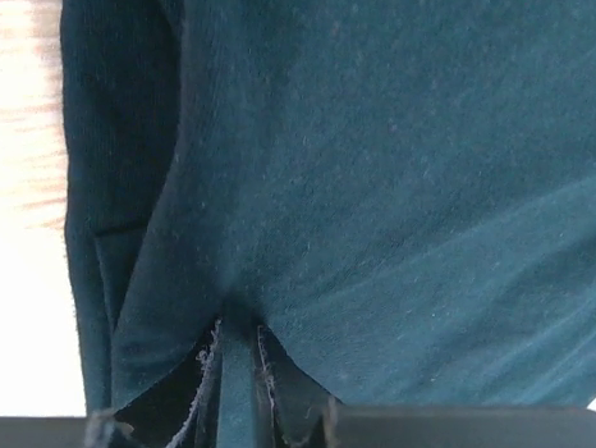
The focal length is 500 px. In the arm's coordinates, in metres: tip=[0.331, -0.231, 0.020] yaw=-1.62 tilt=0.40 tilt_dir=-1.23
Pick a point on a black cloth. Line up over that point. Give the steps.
Black cloth: at (392, 160)
Going straight down, the gripper lands at: (238, 333)
Offset right in the image: about 0.039 m
Offset up in the image: about 0.052 m
Image right, in the arm's axes = (cos(yaw), sin(yaw)) = (cos(-1.62), sin(-1.62)) = (-0.049, -0.999)
Image up, in the arm's axes = (-sin(yaw), cos(yaw)) = (0.999, -0.049)
Move = offset right * image right + offset up * image up = 0.039 * (-0.049, -0.999) + 0.052 * (0.999, -0.049) = (0.050, -0.042) m
New position = tip + move = (0.331, -0.231) + (0.050, -0.042) = (0.381, -0.273) m
Distance to move = sqrt(0.050^2 + (-0.042)^2) = 0.065 m
Lined up before the move (within 0.02 m)? 0.065 >= 0.02, so no
